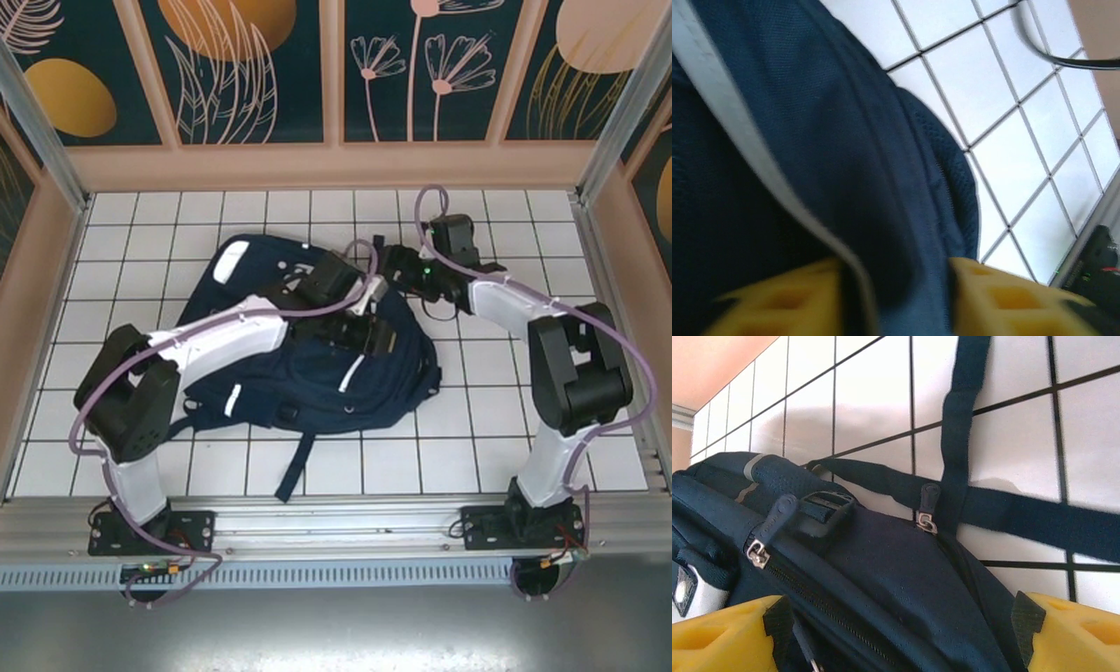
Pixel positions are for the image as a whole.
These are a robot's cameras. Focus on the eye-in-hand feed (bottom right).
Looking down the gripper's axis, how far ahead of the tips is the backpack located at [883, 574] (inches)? 2.2 in from the fingertips.
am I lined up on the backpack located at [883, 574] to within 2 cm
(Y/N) N.
